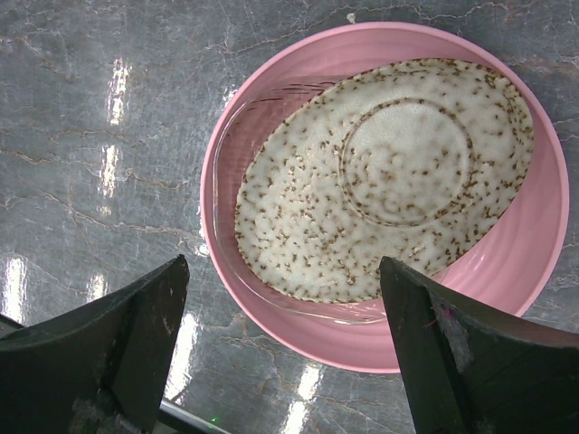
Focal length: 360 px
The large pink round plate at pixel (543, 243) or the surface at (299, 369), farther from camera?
The surface at (299, 369) lies farther out.
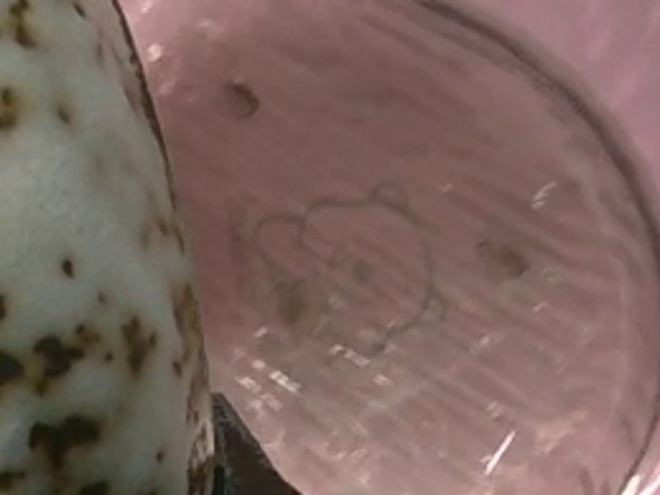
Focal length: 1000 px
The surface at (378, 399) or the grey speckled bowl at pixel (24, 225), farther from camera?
The surface at (378, 399) lies farther out.
